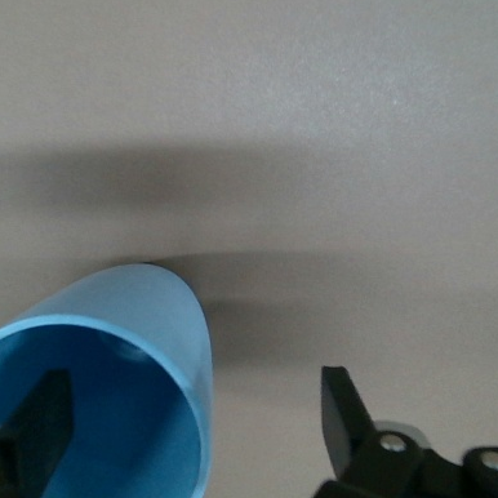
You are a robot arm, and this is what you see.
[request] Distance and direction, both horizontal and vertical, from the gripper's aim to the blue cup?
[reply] Move the gripper 1.8cm left and 2.7cm up.
